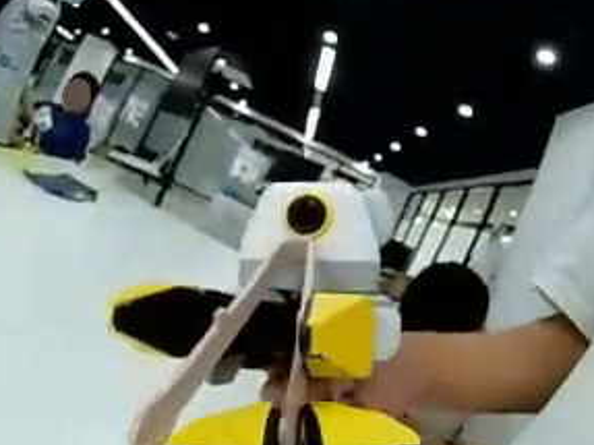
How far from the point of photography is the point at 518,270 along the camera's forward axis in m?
2.845

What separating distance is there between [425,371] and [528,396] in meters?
0.115

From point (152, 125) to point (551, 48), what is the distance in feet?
15.279

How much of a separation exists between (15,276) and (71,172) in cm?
115.2

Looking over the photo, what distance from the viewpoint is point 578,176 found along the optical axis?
2493 mm

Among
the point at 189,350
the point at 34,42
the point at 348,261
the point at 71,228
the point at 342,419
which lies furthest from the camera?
the point at 34,42

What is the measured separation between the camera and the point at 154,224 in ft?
5.014

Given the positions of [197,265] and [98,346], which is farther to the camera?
[197,265]

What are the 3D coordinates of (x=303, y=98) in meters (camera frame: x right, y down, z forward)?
(0.088, -1.648, 5.679)

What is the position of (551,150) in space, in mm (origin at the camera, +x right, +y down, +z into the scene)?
(2039, -550, 3050)

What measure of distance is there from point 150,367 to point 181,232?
113.8 cm

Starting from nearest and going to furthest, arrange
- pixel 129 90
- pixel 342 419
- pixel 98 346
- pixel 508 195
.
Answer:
pixel 342 419
pixel 98 346
pixel 508 195
pixel 129 90

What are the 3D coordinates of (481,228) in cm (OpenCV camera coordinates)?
(211.3, 8.9, 473.0)

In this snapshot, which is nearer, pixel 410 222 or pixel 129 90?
pixel 129 90

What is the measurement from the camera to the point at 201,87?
197.8 cm

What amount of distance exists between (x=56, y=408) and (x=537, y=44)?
346.3 centimetres

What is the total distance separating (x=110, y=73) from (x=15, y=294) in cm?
576.0

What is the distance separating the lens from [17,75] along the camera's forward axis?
1228 millimetres

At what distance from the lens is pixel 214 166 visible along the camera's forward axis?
223.14 inches

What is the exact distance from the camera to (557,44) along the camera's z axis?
2.578 metres

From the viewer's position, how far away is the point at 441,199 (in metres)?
5.662

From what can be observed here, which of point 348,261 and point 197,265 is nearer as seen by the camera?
point 348,261

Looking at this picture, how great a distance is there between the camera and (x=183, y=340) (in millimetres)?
140
